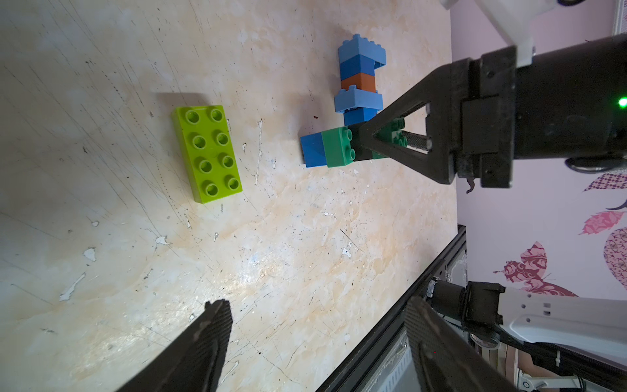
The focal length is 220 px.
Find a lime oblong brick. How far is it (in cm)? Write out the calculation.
Position in the image: (208, 152)
Edge pixels: (184, 157), (231, 144)
Span in the image = √((231 − 184)² + (157 − 144)²) = 49 px
True span ≈ 3.3 cm
Depth = focal length × true span ÷ span in the image = 220 × 3.3 ÷ 49 = 14.8 cm
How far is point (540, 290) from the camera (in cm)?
60.2
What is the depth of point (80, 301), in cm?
12.8
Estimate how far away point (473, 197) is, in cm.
67.9
